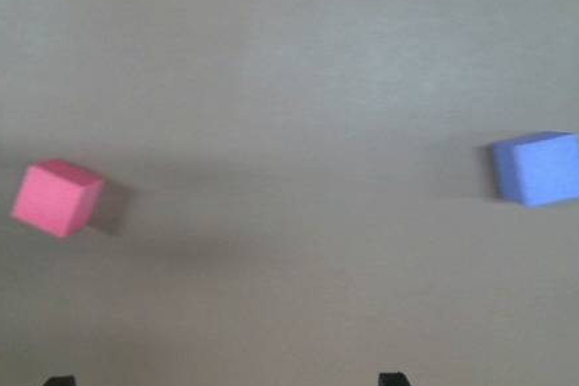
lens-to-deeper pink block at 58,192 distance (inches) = 20.5
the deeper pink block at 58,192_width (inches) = 3.0
